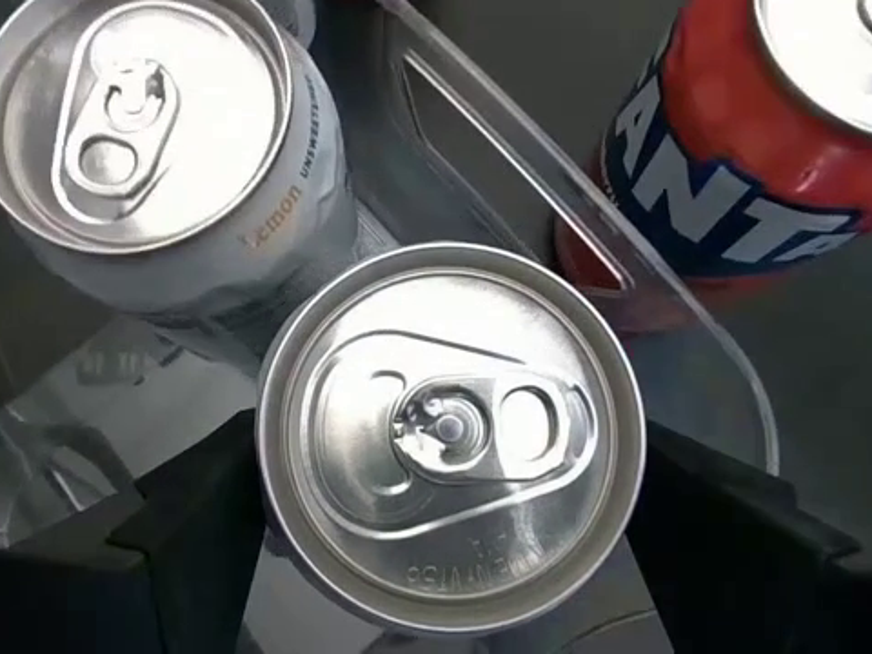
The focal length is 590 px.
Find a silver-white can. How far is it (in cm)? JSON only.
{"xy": [158, 137], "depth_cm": 9.7}
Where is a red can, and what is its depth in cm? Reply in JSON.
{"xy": [783, 142], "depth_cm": 10.8}
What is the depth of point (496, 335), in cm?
8.8
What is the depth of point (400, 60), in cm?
24.4
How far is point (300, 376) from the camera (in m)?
0.09
